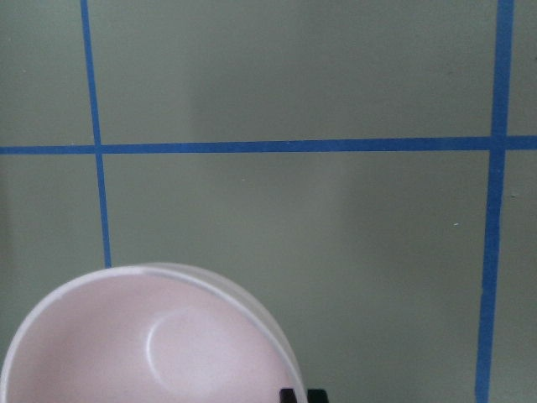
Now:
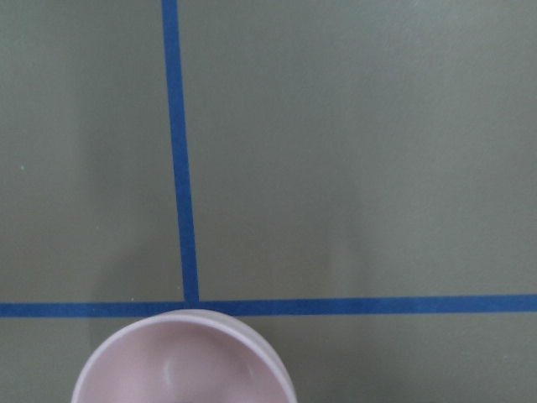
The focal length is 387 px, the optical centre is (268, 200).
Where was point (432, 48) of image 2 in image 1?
out of view
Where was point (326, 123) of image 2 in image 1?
[175, 16]
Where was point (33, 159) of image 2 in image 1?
[33, 50]
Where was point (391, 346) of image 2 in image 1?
[212, 162]
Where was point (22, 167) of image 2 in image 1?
[28, 55]
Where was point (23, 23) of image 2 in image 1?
out of view
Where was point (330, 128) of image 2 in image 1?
[177, 19]
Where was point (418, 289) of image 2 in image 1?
[227, 125]
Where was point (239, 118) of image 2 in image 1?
[130, 16]
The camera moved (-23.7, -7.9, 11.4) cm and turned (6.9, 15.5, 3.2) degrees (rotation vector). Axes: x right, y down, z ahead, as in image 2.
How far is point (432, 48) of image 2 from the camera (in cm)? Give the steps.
Match in image 1: out of view, so can't triangulate
Depth by eye ≈ 23.7 cm
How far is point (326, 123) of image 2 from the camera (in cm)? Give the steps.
Match in image 1: (175, 16)
Lens distortion: small
Corrected for the turn = (175, 16) rotated by (-6.9, -15.5, -3.2) degrees = (52, 62)
Disparity in x = 52 − 326 = -274 px
Pixels from centre = 52 − 268 = -216 px
Depth = (focal length × move right − pixels from centre × move ahead) / disparity = (387 × (-23.7) − (-216) × 11.4) / (-274) = (-9171.9 − (-2462.4)) / (-274) = -6709.5 / (-274) = 24.5 cm
